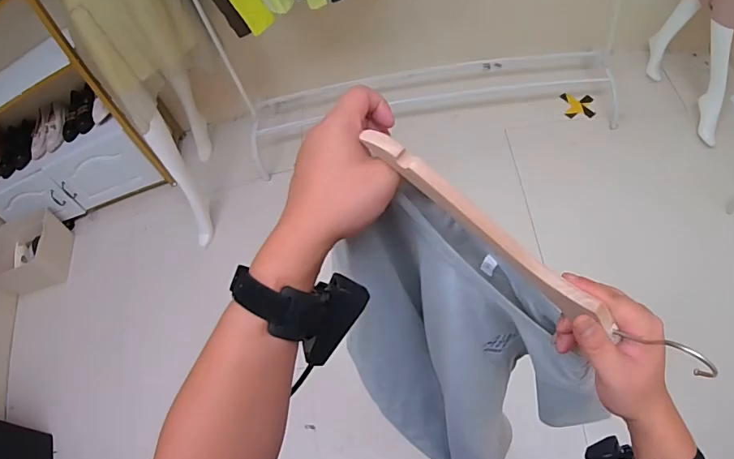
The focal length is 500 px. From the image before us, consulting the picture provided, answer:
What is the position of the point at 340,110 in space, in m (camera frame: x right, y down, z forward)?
(-0.021, -0.085, 0.353)

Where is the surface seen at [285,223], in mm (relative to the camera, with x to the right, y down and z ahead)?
(-56, -5, 345)

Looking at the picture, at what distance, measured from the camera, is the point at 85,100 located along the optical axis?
1.794 meters

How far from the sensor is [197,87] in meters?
1.810

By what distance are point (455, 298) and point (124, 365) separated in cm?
166.0

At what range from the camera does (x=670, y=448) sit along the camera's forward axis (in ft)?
0.998

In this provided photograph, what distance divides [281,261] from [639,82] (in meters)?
1.996

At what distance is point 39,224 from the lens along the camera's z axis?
1.886m

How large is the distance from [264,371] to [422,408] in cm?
36.4

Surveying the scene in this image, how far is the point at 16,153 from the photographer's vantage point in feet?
5.803

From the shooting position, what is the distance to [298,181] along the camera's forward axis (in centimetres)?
35.3

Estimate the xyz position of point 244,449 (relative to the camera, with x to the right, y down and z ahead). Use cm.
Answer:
(-8.8, 14.5, 31.0)

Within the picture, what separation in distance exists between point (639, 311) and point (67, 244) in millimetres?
2232

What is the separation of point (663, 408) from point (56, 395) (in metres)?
2.084

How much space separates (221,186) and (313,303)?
1820 millimetres

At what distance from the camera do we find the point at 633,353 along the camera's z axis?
0.311 m

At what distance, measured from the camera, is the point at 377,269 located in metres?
0.456

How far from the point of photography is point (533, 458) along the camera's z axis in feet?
3.894

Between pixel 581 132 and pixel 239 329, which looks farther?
pixel 581 132
